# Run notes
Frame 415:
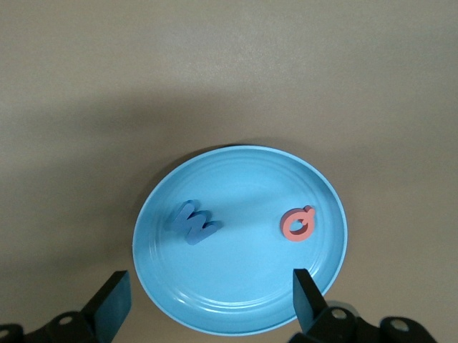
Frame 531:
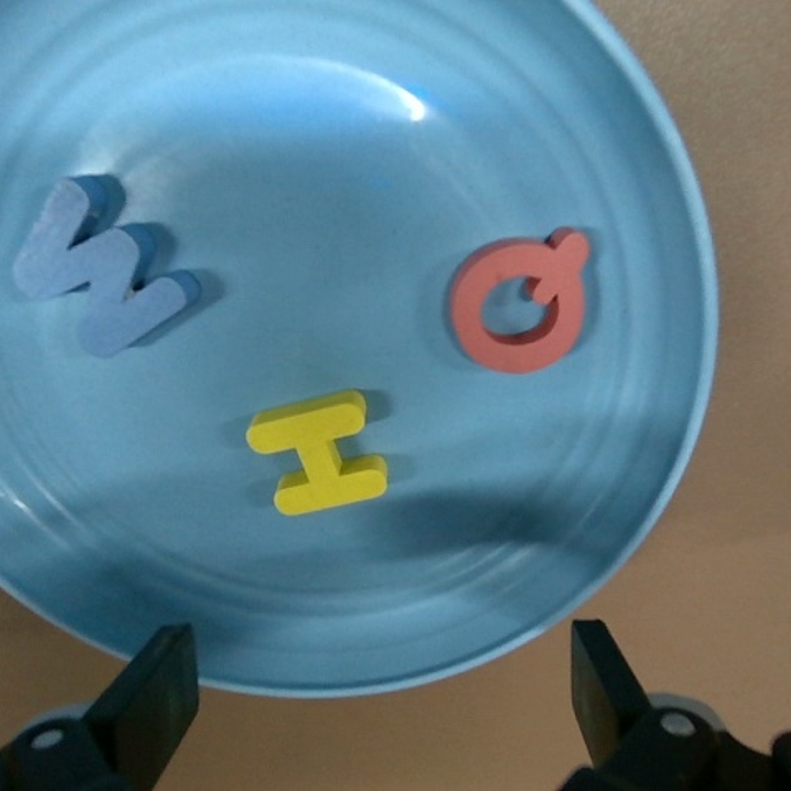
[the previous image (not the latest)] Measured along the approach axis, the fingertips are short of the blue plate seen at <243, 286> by 0.117 metres.
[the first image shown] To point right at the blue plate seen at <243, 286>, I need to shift 0.026 metres right and 0.073 metres down.
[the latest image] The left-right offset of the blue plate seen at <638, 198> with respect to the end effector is 0.057 metres right.
